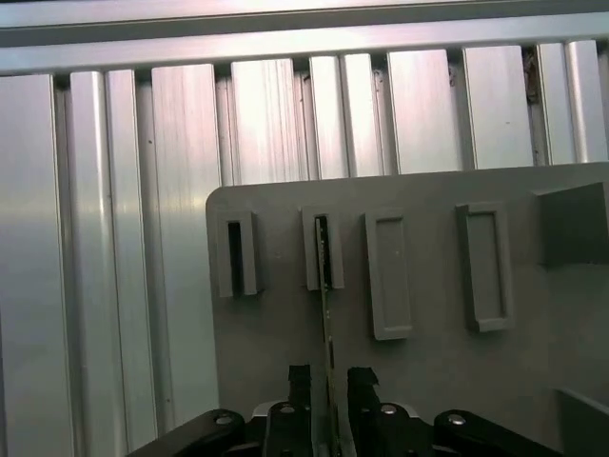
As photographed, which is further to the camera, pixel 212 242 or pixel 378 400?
pixel 212 242

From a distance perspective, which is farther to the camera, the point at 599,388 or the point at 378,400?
the point at 599,388

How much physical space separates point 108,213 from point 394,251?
0.139m

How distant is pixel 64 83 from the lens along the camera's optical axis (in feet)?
0.620

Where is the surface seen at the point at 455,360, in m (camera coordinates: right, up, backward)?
(0.073, -0.060, -0.179)

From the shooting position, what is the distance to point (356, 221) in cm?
17.7

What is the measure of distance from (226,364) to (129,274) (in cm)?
6.4

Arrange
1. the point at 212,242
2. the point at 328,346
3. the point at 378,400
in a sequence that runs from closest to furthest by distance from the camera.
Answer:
the point at 378,400
the point at 328,346
the point at 212,242

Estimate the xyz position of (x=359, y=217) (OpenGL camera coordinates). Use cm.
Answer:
(2.6, 0.8, -17.7)

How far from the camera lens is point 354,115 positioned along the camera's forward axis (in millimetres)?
189

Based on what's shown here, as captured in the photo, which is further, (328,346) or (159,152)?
(159,152)

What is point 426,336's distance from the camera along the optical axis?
178 millimetres

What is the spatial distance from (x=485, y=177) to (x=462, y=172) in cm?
1.1

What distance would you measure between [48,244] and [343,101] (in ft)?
0.531

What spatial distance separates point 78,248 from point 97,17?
0.115 m

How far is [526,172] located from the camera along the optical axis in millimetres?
184

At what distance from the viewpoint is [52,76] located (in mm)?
186

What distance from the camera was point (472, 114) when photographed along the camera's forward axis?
0.628ft

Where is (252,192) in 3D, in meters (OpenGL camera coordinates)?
(-0.024, 0.019, -0.179)

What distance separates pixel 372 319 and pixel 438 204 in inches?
2.49

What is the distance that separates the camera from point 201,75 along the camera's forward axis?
188 mm

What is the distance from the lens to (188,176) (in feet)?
0.609

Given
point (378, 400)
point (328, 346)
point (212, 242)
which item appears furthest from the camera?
point (212, 242)
